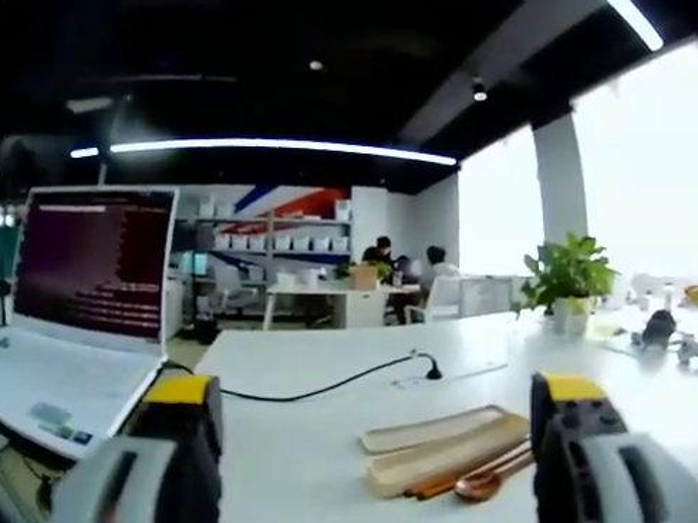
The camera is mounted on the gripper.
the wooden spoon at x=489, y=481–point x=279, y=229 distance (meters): 5.20
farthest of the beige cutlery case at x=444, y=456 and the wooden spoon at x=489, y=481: beige cutlery case
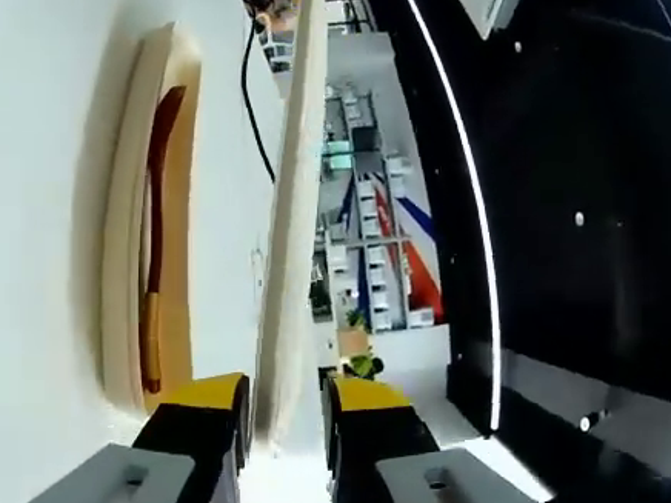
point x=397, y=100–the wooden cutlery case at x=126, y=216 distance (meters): 5.74
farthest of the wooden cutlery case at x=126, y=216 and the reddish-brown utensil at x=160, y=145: reddish-brown utensil
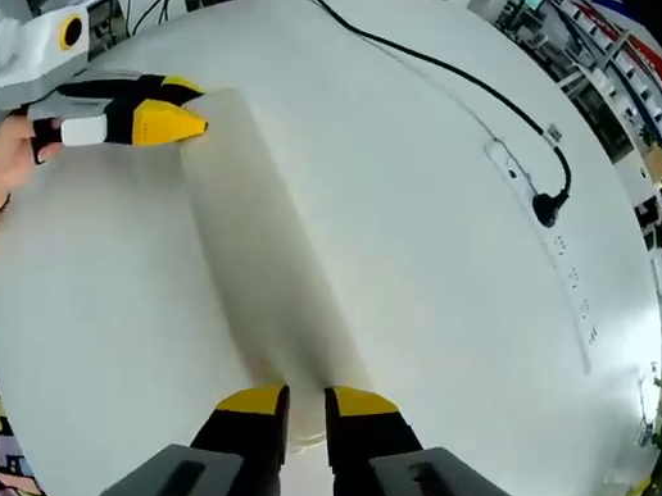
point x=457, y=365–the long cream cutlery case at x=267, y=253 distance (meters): 0.15
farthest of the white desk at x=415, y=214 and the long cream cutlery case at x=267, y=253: white desk
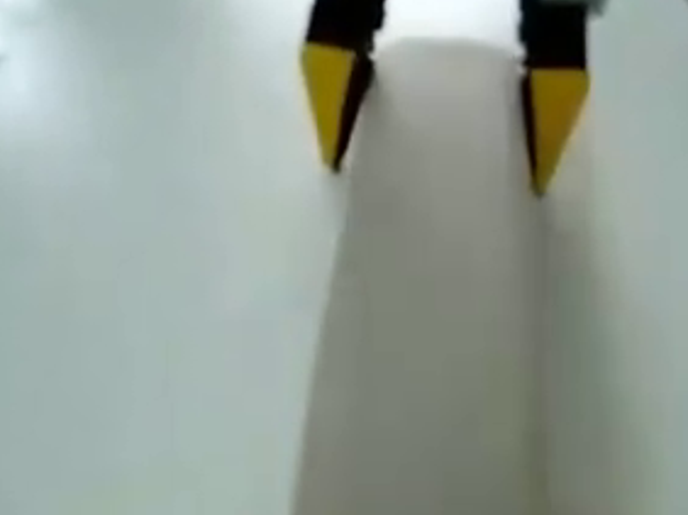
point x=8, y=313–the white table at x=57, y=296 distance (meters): 0.03
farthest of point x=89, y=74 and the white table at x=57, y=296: point x=89, y=74
